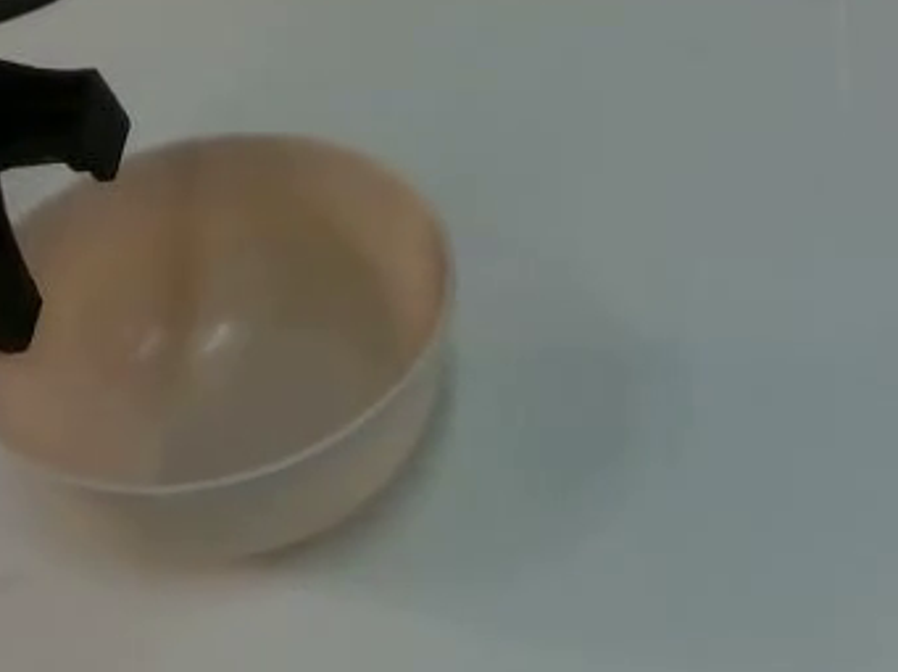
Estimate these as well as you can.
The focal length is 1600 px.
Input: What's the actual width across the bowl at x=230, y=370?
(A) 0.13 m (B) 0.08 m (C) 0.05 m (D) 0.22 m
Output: (A)
